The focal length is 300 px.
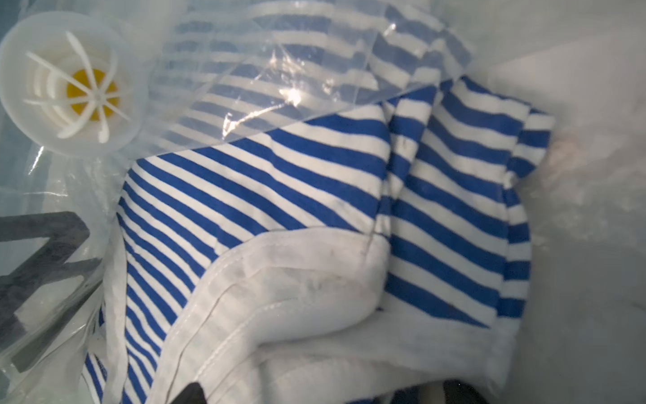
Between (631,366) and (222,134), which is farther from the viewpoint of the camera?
(222,134)

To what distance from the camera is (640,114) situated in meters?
0.08

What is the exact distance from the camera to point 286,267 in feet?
0.34

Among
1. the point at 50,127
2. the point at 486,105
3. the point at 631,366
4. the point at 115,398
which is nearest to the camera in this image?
the point at 631,366

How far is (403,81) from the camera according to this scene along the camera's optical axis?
4.18 inches

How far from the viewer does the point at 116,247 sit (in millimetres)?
186

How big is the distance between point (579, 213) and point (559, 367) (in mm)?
40

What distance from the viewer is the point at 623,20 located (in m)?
0.09

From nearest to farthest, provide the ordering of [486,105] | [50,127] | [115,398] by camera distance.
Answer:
[486,105] < [50,127] < [115,398]

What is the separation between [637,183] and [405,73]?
0.232ft

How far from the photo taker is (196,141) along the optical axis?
0.513 feet

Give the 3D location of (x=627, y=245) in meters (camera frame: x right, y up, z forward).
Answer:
(0.080, -0.011, 0.079)

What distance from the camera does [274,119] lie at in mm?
130

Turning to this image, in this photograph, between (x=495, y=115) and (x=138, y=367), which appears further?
(x=138, y=367)

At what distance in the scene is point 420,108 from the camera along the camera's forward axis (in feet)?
0.33

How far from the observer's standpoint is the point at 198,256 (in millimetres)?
137

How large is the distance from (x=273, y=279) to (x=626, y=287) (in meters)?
0.10

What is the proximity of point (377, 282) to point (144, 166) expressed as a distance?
0.16 meters

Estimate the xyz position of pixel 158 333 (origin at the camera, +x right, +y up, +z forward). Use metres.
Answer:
(-0.081, -0.060, 0.146)

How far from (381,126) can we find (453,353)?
6.8 cm

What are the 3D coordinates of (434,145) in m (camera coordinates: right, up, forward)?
(0.037, 0.017, 0.100)

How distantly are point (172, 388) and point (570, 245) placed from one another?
0.15 metres

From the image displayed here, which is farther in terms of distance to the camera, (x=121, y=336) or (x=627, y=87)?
(x=121, y=336)
